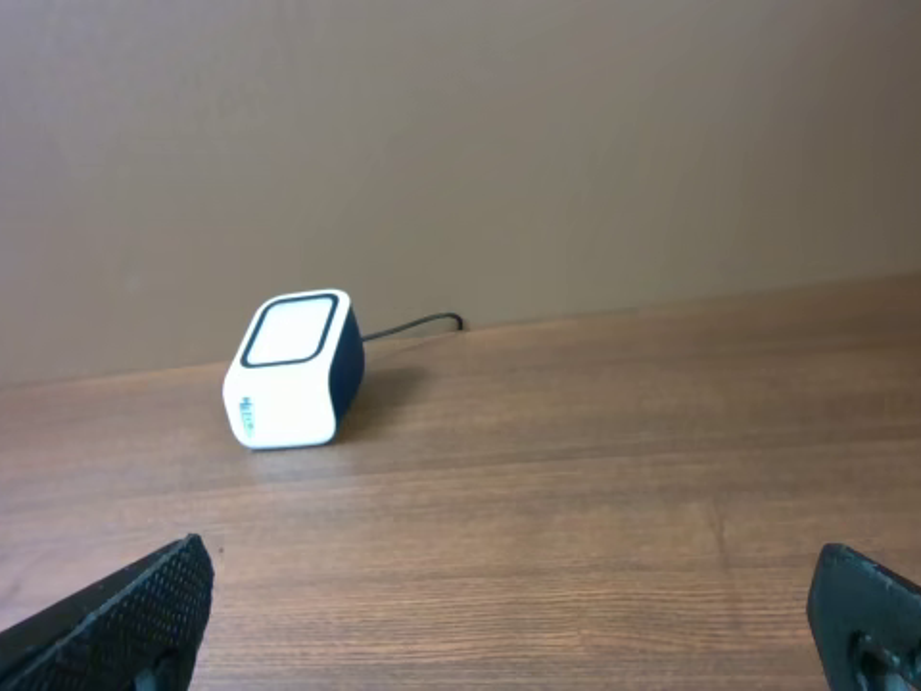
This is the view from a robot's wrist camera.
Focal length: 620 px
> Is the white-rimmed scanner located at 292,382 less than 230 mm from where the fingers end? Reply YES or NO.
NO.
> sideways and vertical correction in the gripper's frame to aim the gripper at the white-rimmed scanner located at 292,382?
Left: 169 mm, down: 153 mm.
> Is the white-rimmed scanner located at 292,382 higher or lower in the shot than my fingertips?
Higher.
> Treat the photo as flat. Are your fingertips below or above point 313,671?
Above.
